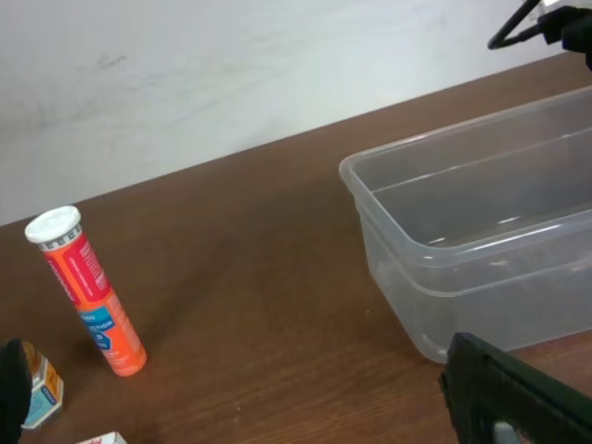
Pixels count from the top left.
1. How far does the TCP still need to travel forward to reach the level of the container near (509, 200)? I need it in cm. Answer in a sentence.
The forward distance from the fingertips along the gripper's pointing direction to the container near (509, 200) is 24.3 cm.
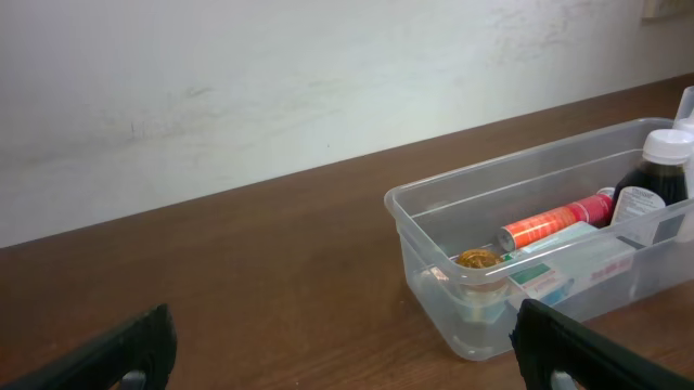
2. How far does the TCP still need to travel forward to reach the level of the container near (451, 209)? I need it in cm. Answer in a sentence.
The forward distance from the fingertips along the gripper's pointing direction to the container near (451, 209) is 24.3 cm.
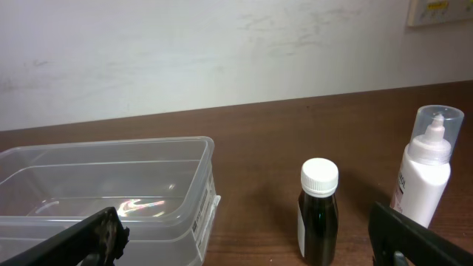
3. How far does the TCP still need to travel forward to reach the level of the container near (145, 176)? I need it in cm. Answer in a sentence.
The forward distance from the fingertips along the gripper's pointing direction to the container near (145, 176) is 21.5 cm.
